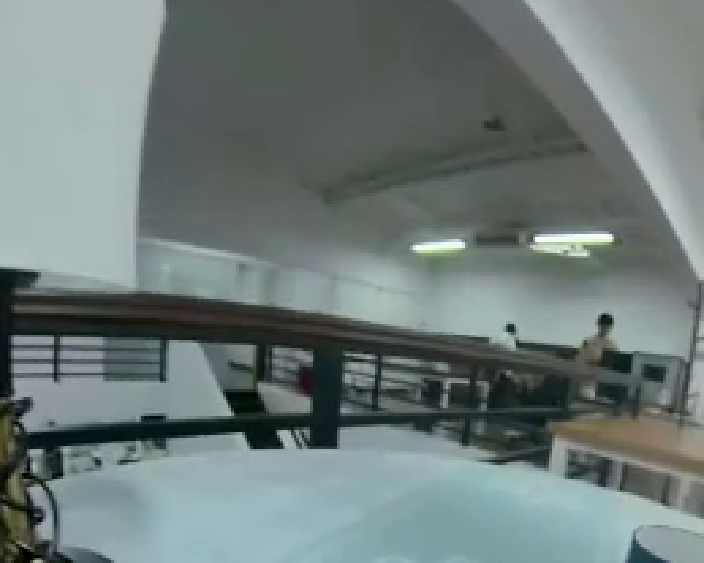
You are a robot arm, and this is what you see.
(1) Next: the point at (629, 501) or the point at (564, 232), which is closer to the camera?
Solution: point at (629, 501)
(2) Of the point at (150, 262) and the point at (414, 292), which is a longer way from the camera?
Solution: point at (414, 292)
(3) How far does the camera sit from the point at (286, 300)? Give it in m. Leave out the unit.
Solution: 6.32
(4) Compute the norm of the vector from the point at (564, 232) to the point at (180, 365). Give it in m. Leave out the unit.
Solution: 5.16
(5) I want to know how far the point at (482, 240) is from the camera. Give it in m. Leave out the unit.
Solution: 6.19
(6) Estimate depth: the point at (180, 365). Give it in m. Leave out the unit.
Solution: 5.14
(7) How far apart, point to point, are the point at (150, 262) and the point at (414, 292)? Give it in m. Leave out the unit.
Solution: 3.77
